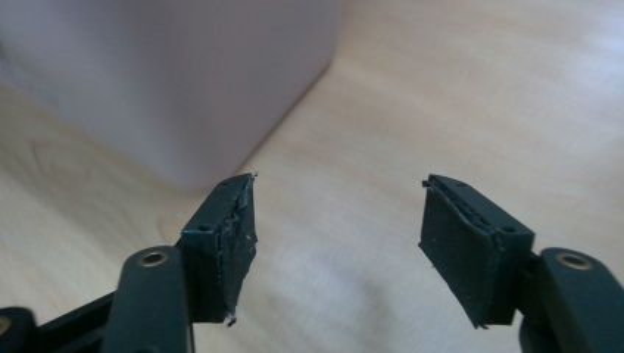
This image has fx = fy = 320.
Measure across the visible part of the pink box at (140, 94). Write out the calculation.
Actual size ≈ 15.3 cm
Opposite edges: (30, 94), (302, 94)
Size in pixels = 302 − 30 = 272 px
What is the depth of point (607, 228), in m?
0.16
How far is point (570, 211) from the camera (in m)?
0.16
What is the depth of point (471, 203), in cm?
7.8
